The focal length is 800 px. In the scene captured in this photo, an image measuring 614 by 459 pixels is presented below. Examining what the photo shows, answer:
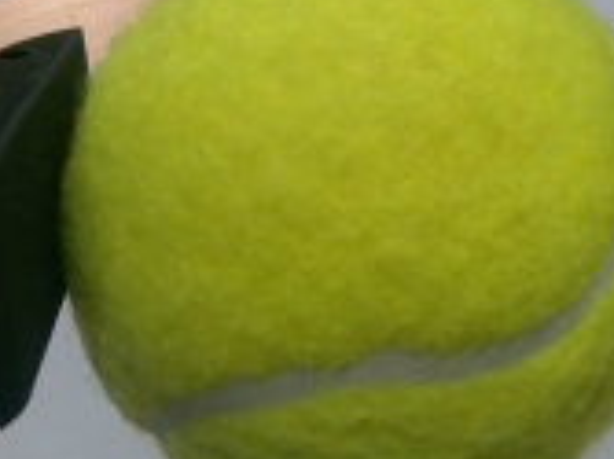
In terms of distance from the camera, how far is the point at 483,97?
3.00 inches

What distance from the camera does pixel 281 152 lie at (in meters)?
0.076

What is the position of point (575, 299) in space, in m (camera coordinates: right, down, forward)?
(0.026, 0.007, 0.079)

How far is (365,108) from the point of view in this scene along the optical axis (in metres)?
0.075

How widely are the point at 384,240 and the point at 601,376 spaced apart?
0.028 m

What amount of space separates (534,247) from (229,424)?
0.114 ft

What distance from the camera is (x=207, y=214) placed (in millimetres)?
78

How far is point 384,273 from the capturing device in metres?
0.074

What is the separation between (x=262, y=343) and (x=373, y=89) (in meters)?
0.026

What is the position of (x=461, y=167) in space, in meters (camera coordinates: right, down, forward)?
(0.014, -0.006, 0.075)

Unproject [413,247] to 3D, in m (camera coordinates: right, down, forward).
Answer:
(0.010, 0.002, 0.074)

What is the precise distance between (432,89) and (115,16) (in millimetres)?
350

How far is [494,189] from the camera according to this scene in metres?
0.075

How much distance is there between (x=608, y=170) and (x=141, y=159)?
48mm

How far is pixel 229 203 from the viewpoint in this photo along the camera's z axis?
0.253 ft

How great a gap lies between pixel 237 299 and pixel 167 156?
0.016 metres

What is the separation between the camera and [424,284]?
0.243ft

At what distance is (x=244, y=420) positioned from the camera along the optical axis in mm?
81
